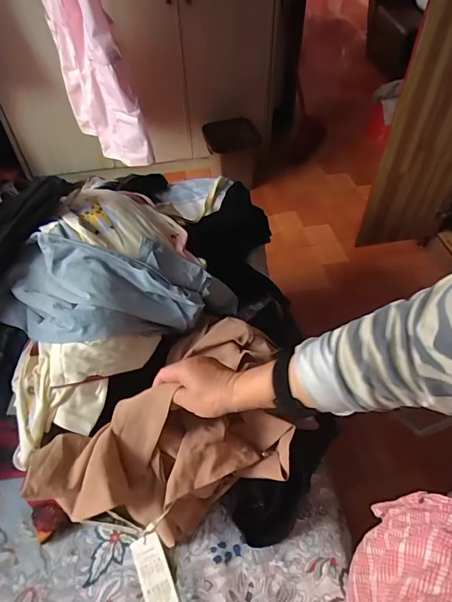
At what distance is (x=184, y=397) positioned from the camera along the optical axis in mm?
526

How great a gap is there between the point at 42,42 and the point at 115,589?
168.2 cm

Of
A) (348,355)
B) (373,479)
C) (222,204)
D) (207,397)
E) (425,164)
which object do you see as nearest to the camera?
(348,355)

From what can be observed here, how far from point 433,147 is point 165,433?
1.174 metres

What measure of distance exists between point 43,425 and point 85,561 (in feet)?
0.649

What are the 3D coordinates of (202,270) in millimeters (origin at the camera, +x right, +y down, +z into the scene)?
(-40, -53, 706)

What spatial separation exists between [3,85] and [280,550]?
1.828 metres

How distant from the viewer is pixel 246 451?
59.8cm

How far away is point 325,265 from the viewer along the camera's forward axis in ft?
5.224

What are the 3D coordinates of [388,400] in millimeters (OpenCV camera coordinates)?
(157, 96, 397)

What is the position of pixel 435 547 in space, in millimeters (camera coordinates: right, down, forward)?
(165, 193, 324)

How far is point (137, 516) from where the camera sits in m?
0.586

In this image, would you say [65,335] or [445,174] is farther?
[445,174]

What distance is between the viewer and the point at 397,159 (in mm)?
1261

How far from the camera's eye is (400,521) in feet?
1.287

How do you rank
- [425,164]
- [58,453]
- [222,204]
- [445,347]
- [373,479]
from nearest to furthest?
[445,347] → [58,453] → [222,204] → [373,479] → [425,164]

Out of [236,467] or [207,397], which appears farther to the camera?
[236,467]

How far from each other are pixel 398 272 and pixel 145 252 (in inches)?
49.73

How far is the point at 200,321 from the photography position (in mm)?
744

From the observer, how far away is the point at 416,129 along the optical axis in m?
1.162

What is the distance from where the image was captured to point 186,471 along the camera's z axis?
56.8 centimetres

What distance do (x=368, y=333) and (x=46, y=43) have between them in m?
1.648

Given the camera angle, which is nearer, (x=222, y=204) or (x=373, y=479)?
(x=222, y=204)
